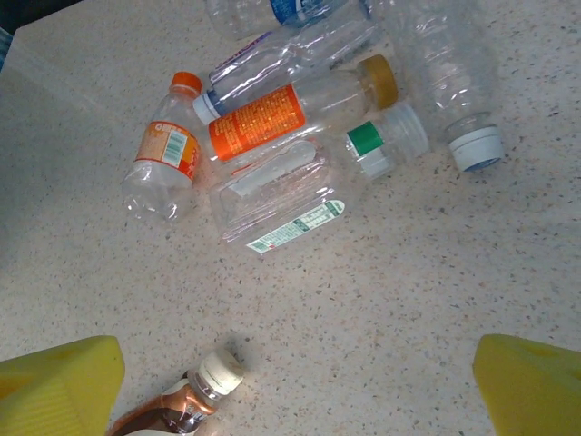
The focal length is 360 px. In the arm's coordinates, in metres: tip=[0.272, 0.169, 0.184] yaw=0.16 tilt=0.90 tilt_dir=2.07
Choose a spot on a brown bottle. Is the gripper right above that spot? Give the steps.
Brown bottle: pixel (181, 410)
Spot straight below the gripper: (394, 356)
Gap right in the picture ≈ -0.146 m
Gap up in the picture ≈ -0.035 m
Picture right, in the arm's axes = (cos(yaw), sin(yaw)) = (cos(0.16), sin(0.16)) = (0.987, 0.159)
Picture up, in the arm's axes = (-sin(yaw), cos(yaw)) = (-0.159, 0.987)
Move = gap right · picture right + gap up · picture up = -0.146 · (0.987, 0.159) + (-0.035) · (-0.159, 0.987) = (-0.139, -0.058) m
Goal = tip + move = (0.272, 0.169) + (-0.139, -0.058) = (0.133, 0.111) m
Length of the move = √((-0.139)² + (-0.058)²) = 0.151 m
Lined up (within 0.02 m)? 0.151 ≥ 0.02, so no
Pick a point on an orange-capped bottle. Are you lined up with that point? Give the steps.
Orange-capped bottle: pixel (163, 160)
Spot straight below the gripper: (394, 356)
Gap right in the picture ≈ -0.173 m
Gap up in the picture ≈ 0.165 m
Picture right, in the arm's axes = (cos(yaw), sin(yaw)) = (cos(0.16), sin(0.16)) = (0.987, 0.159)
Picture up, in the arm's axes = (-sin(yaw), cos(yaw)) = (-0.159, 0.987)
Move = gap right · picture right + gap up · picture up = -0.173 · (0.987, 0.159) + 0.165 · (-0.159, 0.987) = (-0.197, 0.135) m
Goal = tip + move = (0.272, 0.169) + (-0.197, 0.135) = (0.075, 0.304) m
Length of the move = √((-0.197)² + 0.135²) = 0.239 m
Lined up (within 0.02 m)? 0.239 ≥ 0.02, so no
